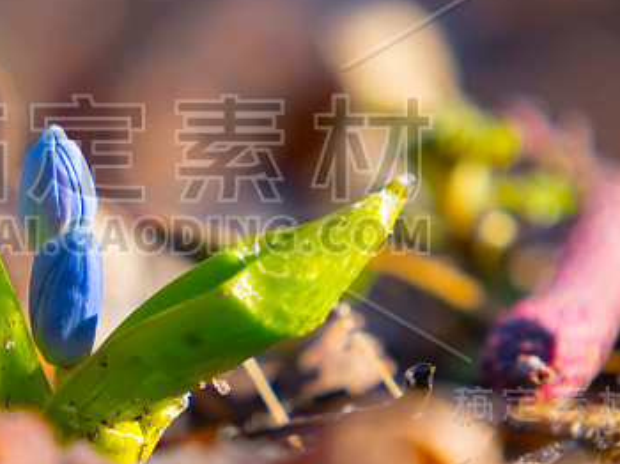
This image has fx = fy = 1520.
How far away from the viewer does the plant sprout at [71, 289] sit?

5.6 inches

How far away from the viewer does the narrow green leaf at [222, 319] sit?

5.2 inches

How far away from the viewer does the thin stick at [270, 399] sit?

5.9 inches

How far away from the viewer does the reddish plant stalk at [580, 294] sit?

6.2 inches

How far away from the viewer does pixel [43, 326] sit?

5.6 inches

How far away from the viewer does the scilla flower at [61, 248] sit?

5.6 inches

